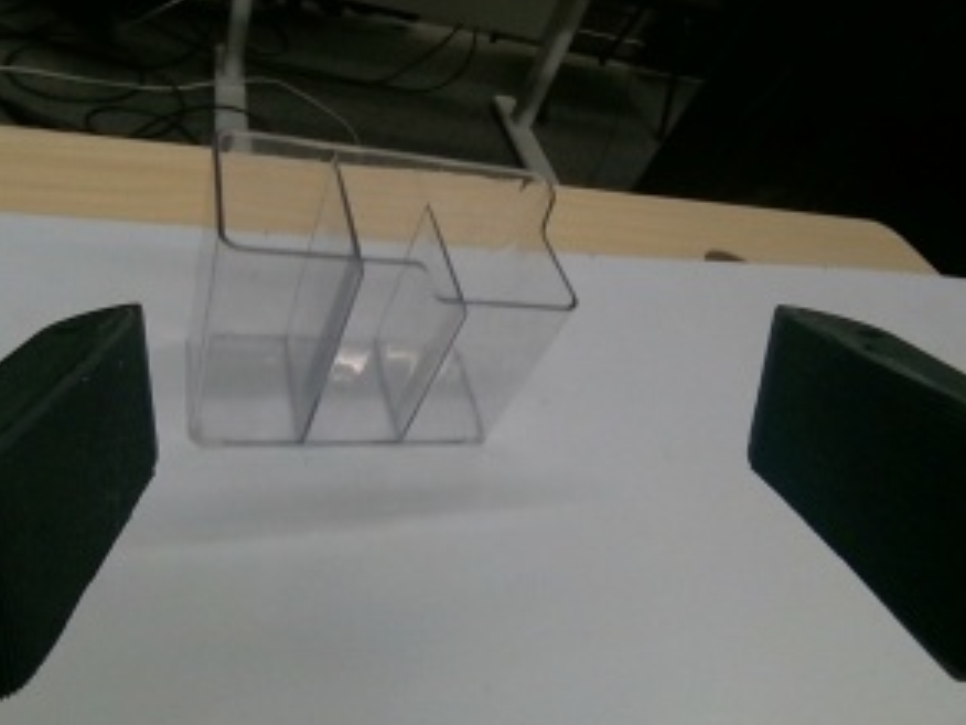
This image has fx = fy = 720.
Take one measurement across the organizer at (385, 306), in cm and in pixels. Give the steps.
Real span ≈ 11.5 cm
Edge pixels: (382, 150), (382, 441)
Span in the image = 441 - 150 = 291 px
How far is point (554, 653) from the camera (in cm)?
26.0
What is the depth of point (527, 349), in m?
0.27
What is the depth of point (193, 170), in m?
0.41
